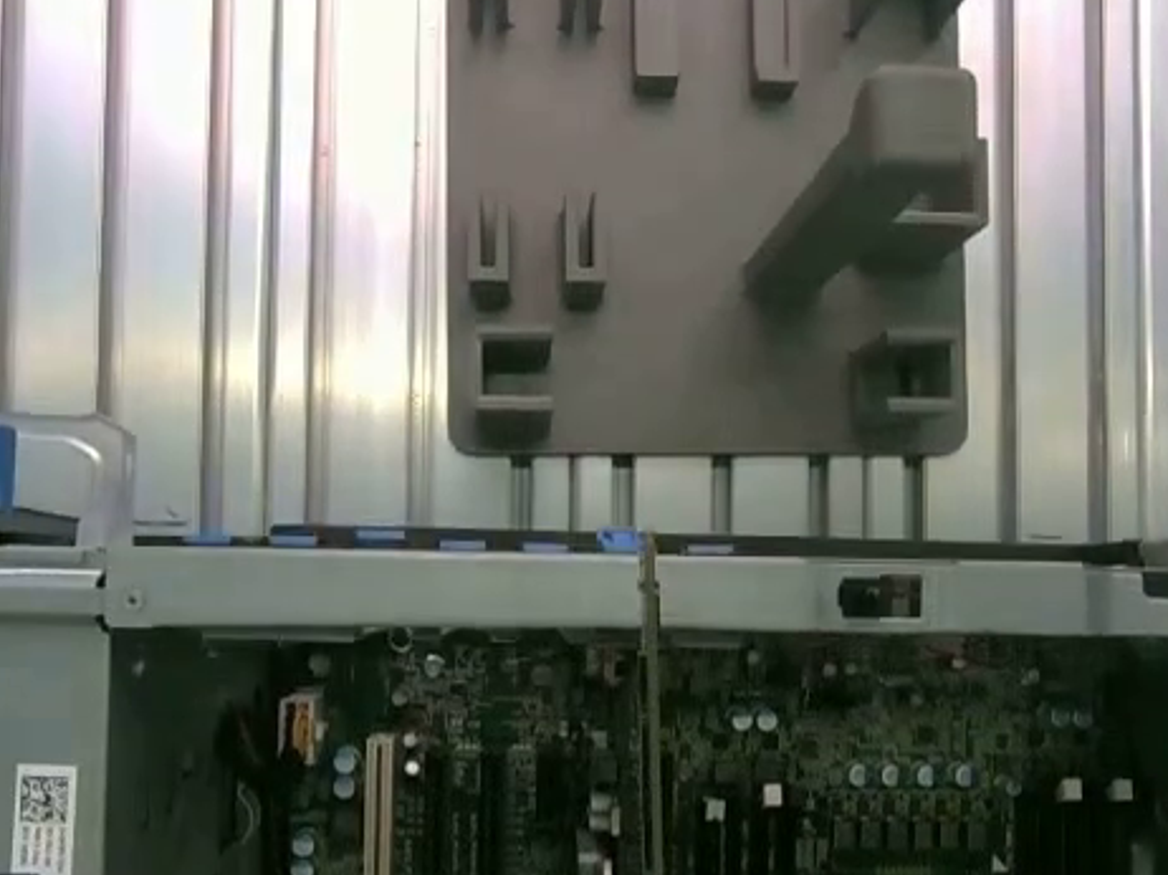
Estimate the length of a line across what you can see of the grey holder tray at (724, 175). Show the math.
Real span ≈ 20.1 cm
Opposite edges: (451, 202), (987, 202)
Span in the image = 987 − 451 = 536 px
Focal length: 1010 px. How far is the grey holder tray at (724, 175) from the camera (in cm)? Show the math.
Distance = focal length × real span / span in the image = 1010 × 20.1 / 536 = 37.9 cm
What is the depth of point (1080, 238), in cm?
41.5
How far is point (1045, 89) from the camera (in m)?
0.416
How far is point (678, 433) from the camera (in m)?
0.393
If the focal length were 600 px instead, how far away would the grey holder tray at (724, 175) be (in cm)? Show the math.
Distance = focal length × real span / span in the image = 600 × 20.1 / 536 = 22.5 cm
